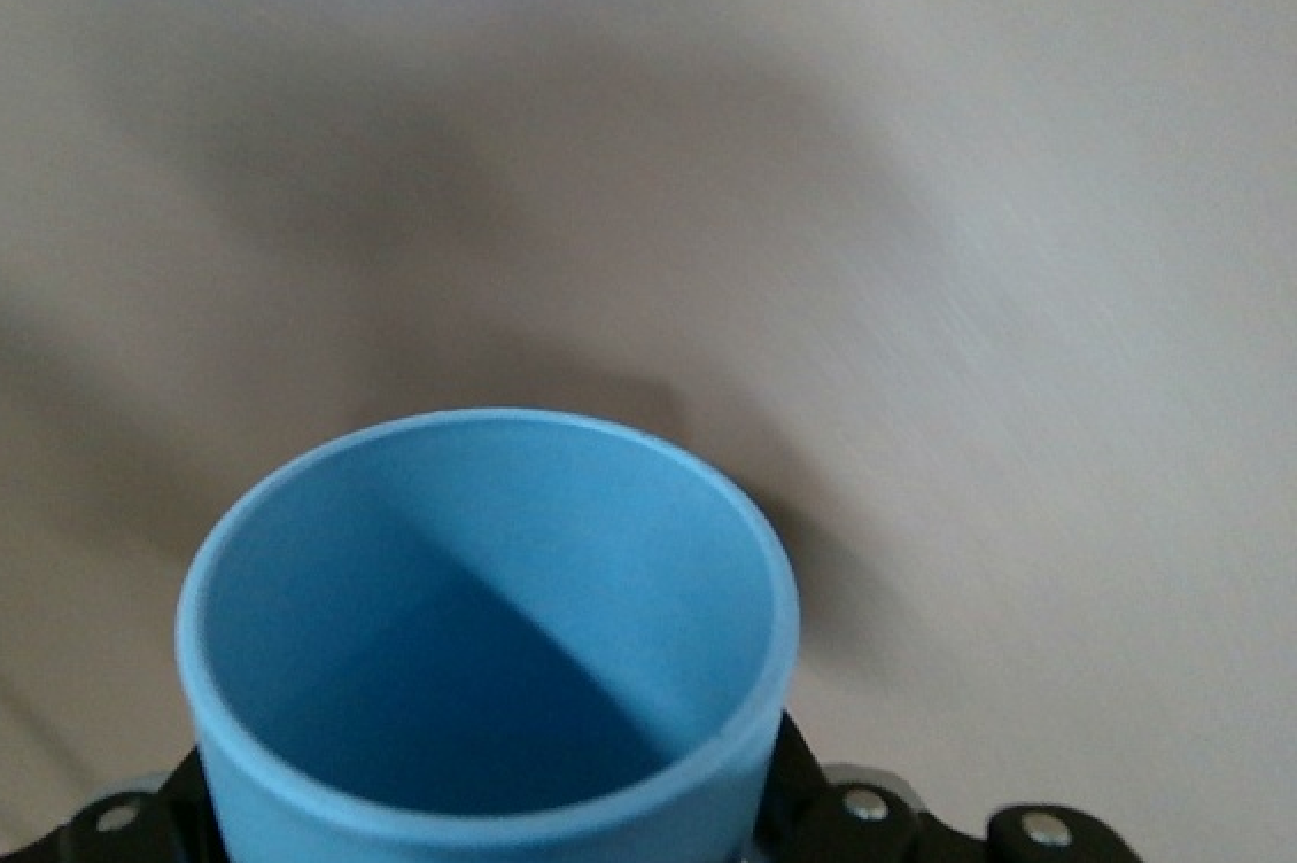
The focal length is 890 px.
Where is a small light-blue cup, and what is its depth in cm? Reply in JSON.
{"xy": [487, 639], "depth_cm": 14.5}
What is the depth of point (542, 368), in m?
0.16
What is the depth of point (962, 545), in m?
0.16
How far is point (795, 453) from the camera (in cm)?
15.8
